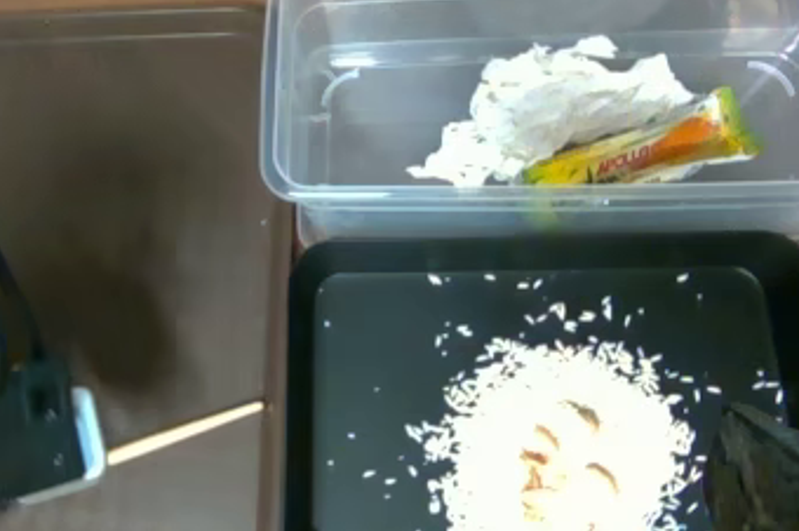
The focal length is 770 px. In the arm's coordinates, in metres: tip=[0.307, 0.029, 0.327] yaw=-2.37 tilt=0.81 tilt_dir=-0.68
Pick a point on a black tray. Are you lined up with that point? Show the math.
Black tray: pixel (736, 320)
Where the gripper would land if lowered vertically: (399, 483)
Offset right in the image ≈ 0.184 m
Offset up in the image ≈ 0.082 m
Image right, in the arm's axes = (cos(yaw), sin(yaw)) = (cos(-2.37), sin(-2.37)) = (-0.717, -0.697)
Image up, in the arm's axes = (-sin(yaw), cos(yaw)) = (0.697, -0.717)
Move = offset right × image right + offset up × image up = 0.184 × (-0.717, -0.697) + 0.082 × (0.697, -0.717) = (-0.075, -0.187) m
Target = tip + move = (0.307, 0.029) + (-0.075, -0.187) = (0.232, -0.158) m
Distance to move = √((-0.075)² + (-0.187)²) = 0.201 m
Lined up (within 0.02 m)? 0.201 ≥ 0.02, so no
